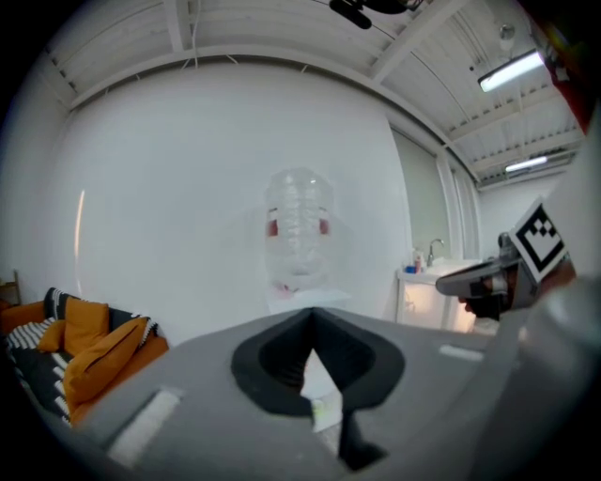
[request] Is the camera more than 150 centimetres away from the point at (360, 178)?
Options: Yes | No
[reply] No
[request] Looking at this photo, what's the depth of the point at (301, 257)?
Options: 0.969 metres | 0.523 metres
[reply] 0.523 metres
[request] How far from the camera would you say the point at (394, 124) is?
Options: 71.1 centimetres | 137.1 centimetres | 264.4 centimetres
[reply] 137.1 centimetres
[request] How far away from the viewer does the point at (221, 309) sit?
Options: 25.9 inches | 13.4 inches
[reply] 25.9 inches
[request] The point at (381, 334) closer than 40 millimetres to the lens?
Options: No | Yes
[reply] No
